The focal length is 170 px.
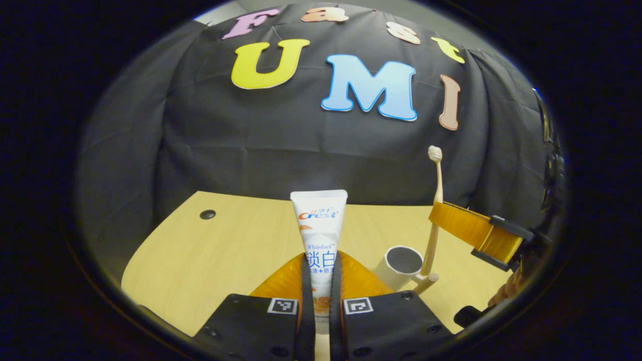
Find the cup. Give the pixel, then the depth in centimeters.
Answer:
[400,266], 28.0 centimeters

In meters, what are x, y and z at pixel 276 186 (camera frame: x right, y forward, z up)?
(-0.208, 0.743, -0.029)

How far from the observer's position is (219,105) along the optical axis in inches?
23.06

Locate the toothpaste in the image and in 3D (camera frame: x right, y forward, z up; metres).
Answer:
(319,230), at (-0.001, 0.109, -0.039)

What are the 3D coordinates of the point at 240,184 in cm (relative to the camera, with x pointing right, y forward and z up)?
(-39.3, 72.7, -2.0)

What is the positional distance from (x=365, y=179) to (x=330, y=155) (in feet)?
0.67

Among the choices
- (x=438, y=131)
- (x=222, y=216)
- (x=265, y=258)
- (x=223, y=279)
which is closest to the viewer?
(x=223, y=279)

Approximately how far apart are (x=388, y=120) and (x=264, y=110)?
1.784ft

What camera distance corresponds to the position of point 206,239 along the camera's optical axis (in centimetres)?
35.3

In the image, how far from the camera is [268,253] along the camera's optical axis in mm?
366

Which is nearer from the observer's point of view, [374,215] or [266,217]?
[266,217]

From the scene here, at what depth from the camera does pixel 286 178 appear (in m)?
0.73

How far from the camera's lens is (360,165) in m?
0.71

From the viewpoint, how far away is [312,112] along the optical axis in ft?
2.10

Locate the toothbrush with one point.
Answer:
[439, 187]

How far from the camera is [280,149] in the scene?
68.7 centimetres

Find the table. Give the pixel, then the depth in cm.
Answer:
(224,248), 34.0 cm

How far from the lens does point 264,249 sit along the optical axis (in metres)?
0.38

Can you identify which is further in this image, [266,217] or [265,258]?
[266,217]

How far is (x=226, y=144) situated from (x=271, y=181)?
0.978ft

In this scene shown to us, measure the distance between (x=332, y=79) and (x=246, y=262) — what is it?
808 millimetres

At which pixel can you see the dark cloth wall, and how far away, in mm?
(224, 140), 649 mm
